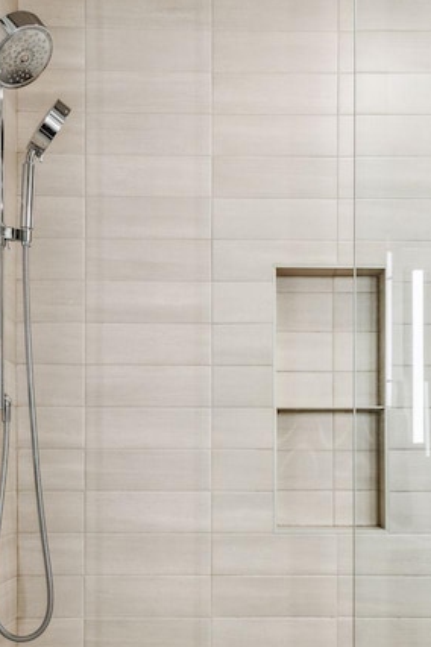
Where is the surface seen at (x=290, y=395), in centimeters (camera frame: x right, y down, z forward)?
(20, 20, 227)

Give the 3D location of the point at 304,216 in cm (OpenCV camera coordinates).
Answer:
(23, -27, 226)

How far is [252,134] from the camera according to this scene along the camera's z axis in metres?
2.31

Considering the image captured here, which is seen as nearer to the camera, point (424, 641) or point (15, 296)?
point (424, 641)

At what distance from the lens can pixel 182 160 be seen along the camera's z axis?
2.30 metres

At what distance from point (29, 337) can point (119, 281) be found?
321 mm

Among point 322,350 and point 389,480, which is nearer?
point 389,480

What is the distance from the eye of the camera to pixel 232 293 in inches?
88.4

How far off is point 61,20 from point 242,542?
1.42 m

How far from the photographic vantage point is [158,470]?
2.19m

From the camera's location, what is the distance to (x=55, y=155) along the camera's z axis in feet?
7.57

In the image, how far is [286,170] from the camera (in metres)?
2.29

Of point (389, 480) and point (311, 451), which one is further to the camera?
point (311, 451)

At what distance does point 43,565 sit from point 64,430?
1.16 ft

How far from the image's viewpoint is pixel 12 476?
2172 mm

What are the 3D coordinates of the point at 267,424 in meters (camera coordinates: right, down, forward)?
(0.14, 0.26, 2.19)

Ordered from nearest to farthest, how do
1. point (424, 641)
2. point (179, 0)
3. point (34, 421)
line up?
point (424, 641) → point (34, 421) → point (179, 0)

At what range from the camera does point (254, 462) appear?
218 cm

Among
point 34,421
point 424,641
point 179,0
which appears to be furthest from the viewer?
point 179,0

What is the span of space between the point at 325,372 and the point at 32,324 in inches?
30.5

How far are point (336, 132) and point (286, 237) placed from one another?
301 mm

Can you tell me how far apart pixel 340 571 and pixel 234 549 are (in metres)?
0.28

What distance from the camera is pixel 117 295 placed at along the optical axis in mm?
2258
